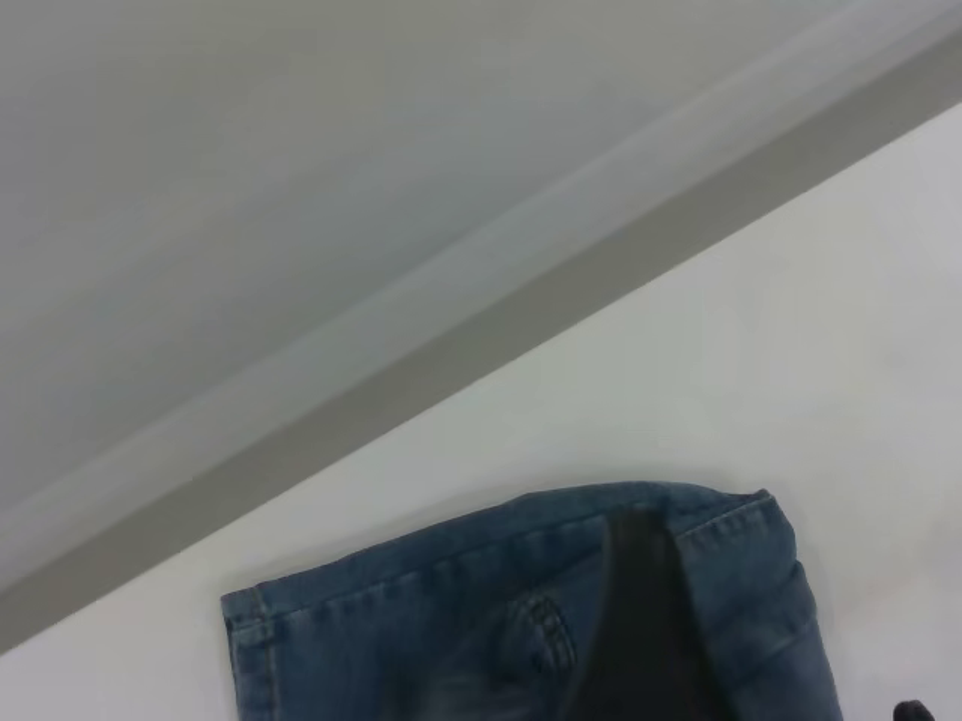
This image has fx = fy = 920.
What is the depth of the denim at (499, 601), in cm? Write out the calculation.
True size ≈ 29.2 cm
Edges: (223, 601), (813, 601)
Apparent size = 813 - 223 = 590 px
Distance = focal length × true size / apparent size = 920 × 29.2 / 590 = 45.5 cm
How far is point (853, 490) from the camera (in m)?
0.481
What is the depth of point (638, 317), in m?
0.508
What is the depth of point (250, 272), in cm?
43.8
